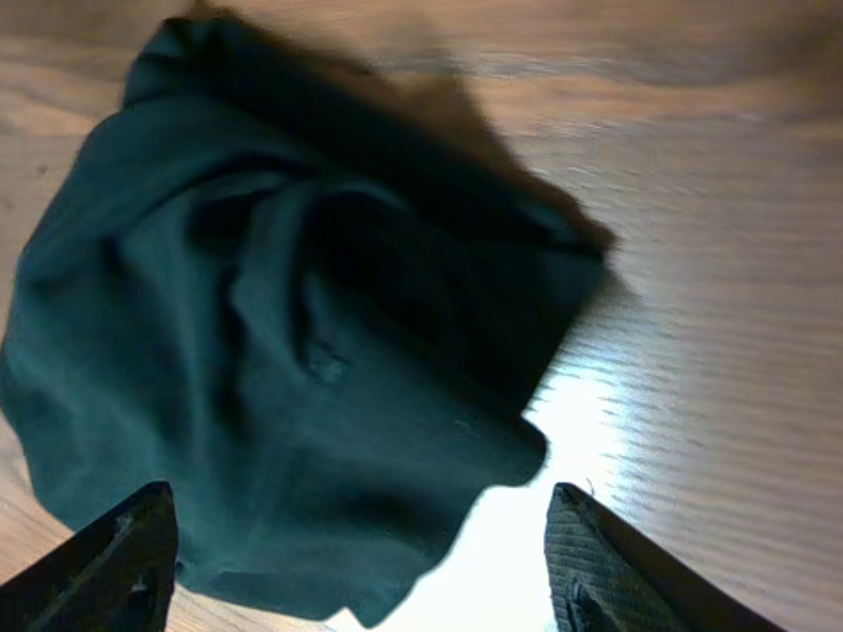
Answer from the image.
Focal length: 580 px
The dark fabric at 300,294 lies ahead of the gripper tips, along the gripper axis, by 74mm.
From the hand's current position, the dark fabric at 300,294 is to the left.
